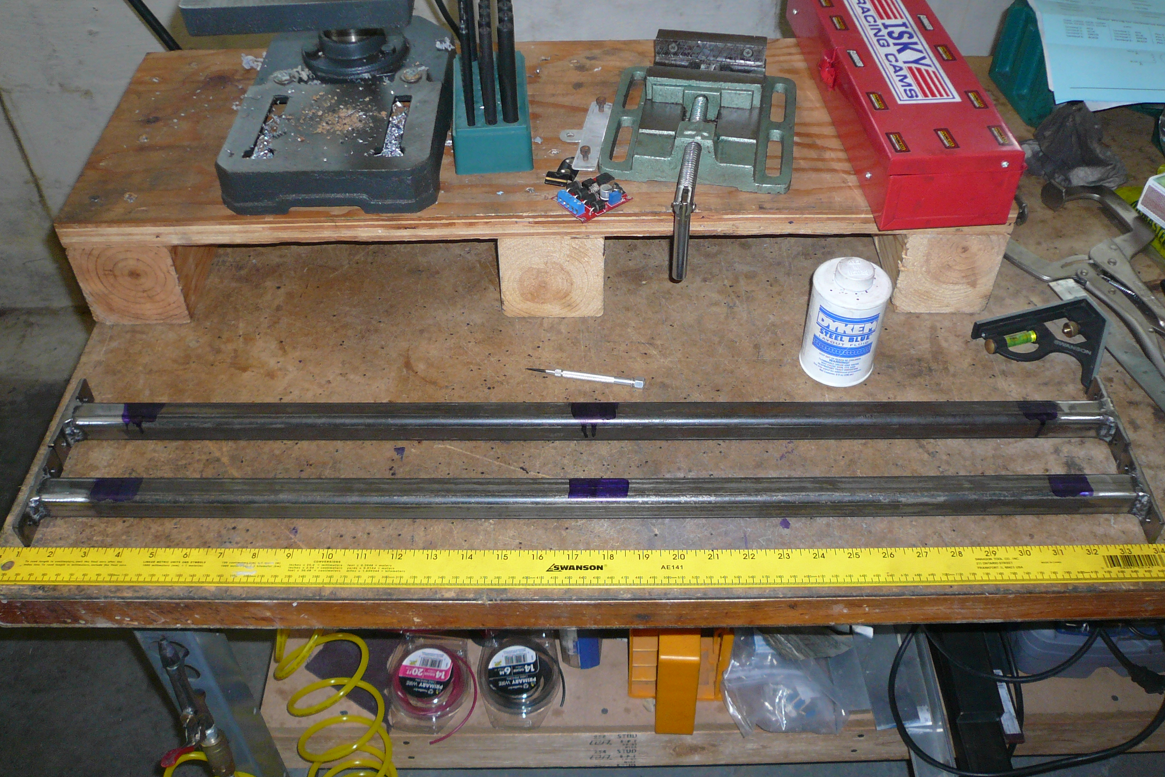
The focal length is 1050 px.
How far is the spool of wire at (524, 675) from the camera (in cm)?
120.8
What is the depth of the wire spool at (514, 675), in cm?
120.8
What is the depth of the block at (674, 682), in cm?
112.8
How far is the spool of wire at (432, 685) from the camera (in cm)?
120.4
